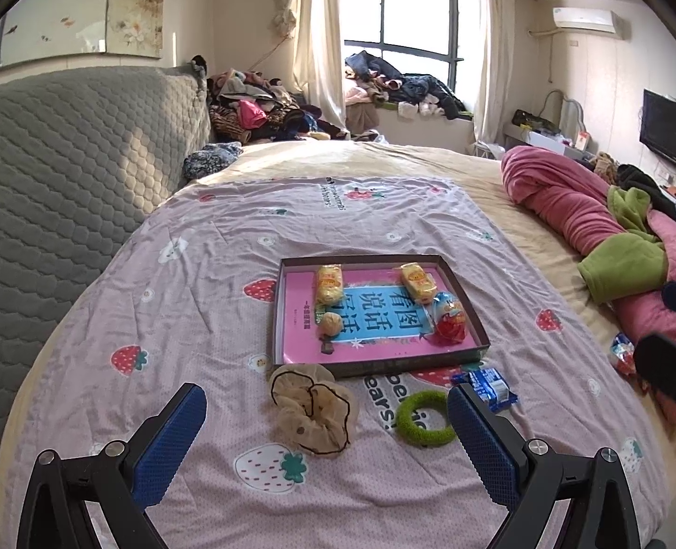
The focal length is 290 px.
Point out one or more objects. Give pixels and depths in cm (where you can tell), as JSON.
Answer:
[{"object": "beige scrunchie", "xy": [314, 415], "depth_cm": 29.1}, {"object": "green ring", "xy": [423, 418]}, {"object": "tray", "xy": [468, 319]}]

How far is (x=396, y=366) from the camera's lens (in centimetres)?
35.9

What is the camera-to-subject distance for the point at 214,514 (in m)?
0.194

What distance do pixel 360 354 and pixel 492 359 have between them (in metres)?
0.204

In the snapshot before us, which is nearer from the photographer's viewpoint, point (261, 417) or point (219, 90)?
point (261, 417)

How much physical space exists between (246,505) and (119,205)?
0.840 meters

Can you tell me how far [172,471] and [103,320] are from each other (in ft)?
1.592

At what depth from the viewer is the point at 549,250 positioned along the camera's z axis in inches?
26.26

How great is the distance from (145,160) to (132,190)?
158 millimetres

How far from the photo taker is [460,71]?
2.640 metres

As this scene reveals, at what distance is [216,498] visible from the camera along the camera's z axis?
0.209 metres

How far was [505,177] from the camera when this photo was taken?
3.060ft

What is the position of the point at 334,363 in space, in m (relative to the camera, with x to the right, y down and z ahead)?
(-0.005, 0.108, 0.343)

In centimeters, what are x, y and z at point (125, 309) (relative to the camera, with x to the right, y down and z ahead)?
(-38.4, 5.5, 41.8)

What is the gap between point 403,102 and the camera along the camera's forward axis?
8.020ft

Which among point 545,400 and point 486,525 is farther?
point 545,400

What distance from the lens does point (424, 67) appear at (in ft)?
8.903

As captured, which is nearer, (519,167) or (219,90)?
(519,167)
